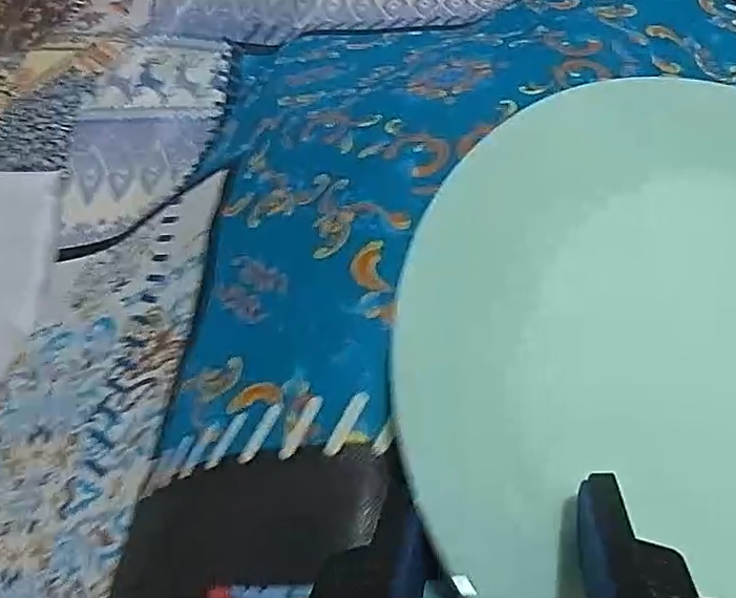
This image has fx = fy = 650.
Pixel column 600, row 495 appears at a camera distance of 10.5 cm.
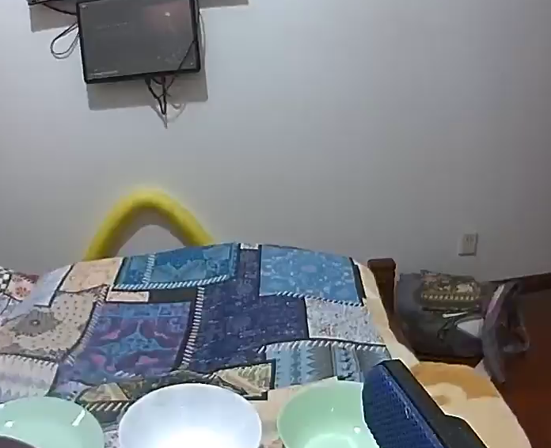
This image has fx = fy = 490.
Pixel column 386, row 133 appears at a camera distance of 173.9 cm.
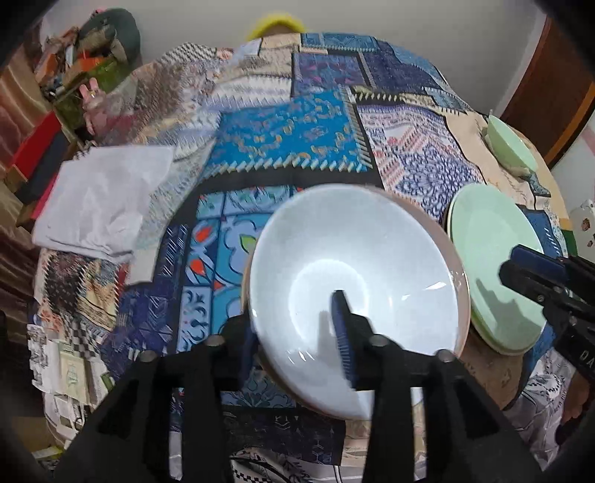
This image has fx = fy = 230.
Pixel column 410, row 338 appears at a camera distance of 12.7 cm.
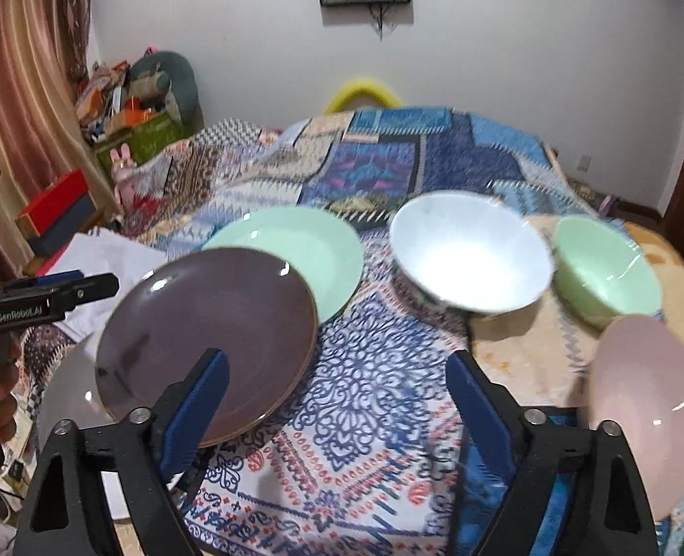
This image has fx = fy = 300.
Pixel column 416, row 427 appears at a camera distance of 17.4 cm.
